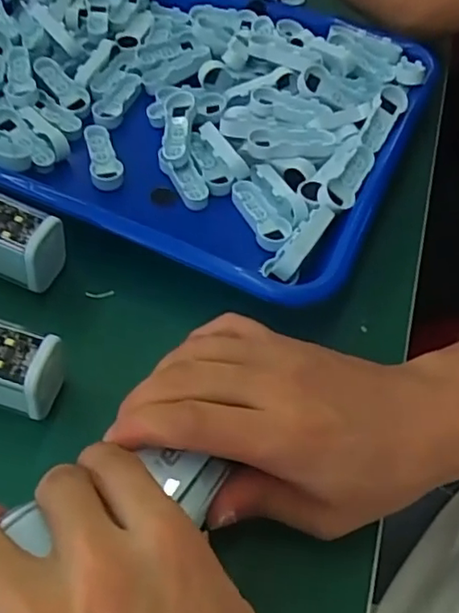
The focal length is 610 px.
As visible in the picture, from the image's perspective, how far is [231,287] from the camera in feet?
0.991

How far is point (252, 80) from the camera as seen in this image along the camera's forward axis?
0.401 meters

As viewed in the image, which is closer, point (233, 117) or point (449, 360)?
point (449, 360)

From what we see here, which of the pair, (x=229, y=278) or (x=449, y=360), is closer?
(x=449, y=360)

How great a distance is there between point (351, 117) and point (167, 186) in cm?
12.1

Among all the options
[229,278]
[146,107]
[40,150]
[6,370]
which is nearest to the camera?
[6,370]

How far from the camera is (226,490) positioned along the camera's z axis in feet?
0.773

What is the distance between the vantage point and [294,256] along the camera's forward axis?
320mm

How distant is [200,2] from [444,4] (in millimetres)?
179

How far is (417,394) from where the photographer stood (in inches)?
9.77

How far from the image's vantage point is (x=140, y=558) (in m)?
0.164

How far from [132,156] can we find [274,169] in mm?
88

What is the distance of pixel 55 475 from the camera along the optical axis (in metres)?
0.199

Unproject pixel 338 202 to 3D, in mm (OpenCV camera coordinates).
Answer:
(61, -57, 348)

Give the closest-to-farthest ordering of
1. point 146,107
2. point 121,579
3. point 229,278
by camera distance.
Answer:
point 121,579 → point 229,278 → point 146,107

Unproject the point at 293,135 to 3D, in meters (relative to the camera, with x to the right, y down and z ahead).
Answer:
(0.037, -0.100, 0.367)

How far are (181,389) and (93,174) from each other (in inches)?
6.89

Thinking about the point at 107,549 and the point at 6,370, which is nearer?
the point at 107,549

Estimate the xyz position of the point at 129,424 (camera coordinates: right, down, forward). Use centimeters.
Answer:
(-3.8, 4.5, 23.1)

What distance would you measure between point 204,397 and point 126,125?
22.6 cm

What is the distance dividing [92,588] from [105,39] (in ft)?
1.219

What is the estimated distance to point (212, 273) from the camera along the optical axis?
30.2 cm

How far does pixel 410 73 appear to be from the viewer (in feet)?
1.332
